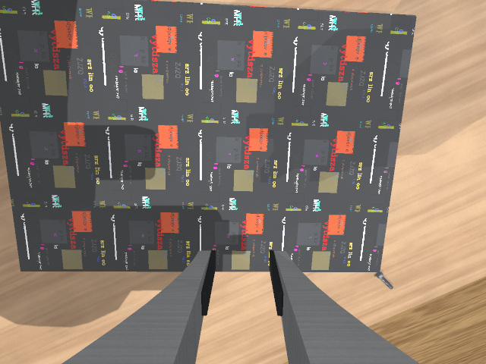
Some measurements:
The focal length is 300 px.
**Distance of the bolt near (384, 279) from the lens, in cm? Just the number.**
23.1

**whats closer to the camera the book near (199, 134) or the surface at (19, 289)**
book near (199, 134)

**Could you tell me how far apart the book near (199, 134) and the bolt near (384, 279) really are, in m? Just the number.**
0.176

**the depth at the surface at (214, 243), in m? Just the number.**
0.204

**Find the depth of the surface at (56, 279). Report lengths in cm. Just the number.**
22.0

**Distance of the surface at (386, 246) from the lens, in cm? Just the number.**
22.9

